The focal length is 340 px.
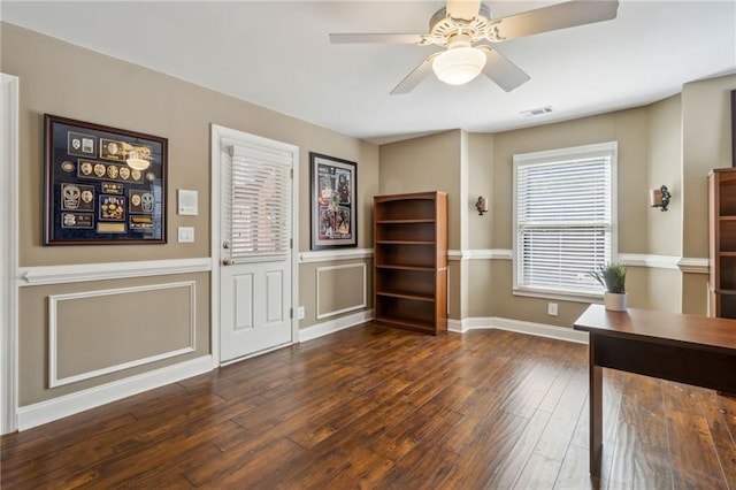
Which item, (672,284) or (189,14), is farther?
(672,284)

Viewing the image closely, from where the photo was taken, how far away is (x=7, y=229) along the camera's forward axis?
7.00ft

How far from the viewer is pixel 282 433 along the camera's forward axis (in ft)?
7.02

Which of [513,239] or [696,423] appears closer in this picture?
[696,423]

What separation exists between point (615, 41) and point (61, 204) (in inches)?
156

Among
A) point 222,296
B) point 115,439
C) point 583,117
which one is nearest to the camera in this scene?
point 115,439

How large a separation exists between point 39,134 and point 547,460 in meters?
3.72

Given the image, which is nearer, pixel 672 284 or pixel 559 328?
pixel 672 284

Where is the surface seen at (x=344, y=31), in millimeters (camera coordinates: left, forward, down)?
(155, 2250, -1406)

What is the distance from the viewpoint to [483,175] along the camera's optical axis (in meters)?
4.50

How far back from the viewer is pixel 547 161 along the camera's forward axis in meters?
4.08

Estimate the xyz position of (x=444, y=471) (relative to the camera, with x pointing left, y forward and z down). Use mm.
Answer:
(-400, 1787, 1183)

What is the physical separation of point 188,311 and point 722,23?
4.40 meters

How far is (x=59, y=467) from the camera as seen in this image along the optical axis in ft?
6.01

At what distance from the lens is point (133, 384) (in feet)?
8.71

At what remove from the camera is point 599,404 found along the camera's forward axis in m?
1.87

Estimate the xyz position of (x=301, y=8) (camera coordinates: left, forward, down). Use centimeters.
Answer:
(39, 202, -140)

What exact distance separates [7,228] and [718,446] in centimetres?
445

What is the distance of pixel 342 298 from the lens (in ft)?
14.9

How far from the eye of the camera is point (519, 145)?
4.31m

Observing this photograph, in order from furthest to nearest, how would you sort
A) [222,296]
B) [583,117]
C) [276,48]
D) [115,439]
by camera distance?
[583,117]
[222,296]
[276,48]
[115,439]

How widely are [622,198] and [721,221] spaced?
38.5 inches

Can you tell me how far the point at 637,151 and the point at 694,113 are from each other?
0.60 m
